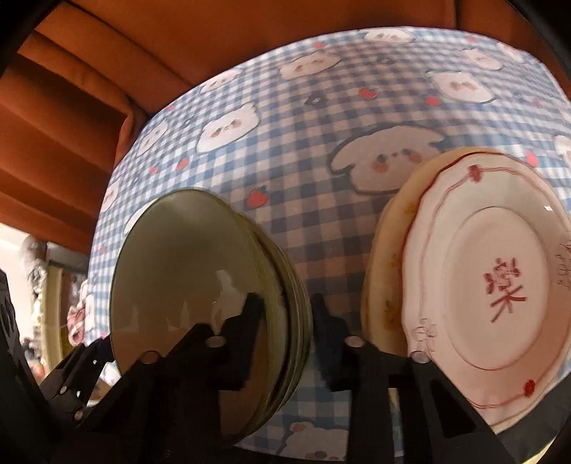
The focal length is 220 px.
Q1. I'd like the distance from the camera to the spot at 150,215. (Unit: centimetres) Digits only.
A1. 11.1

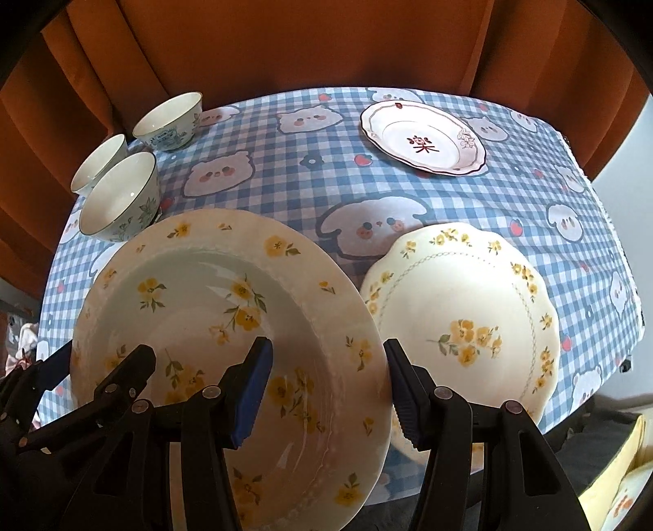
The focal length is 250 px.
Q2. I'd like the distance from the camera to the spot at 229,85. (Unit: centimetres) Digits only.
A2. 33.7

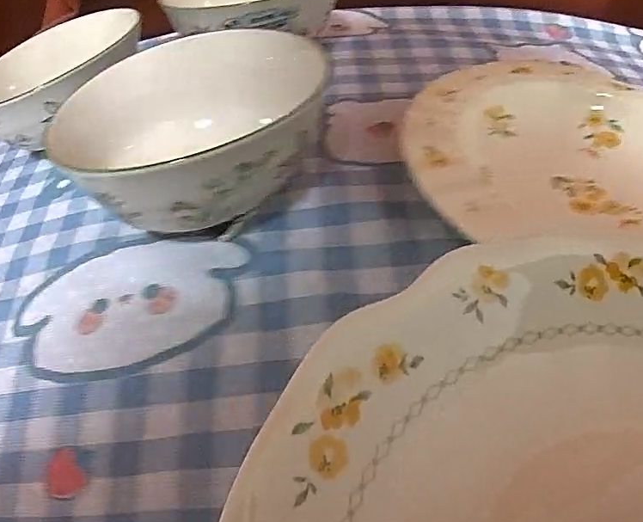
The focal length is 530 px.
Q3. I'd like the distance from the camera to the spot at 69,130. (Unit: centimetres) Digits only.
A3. 22.3

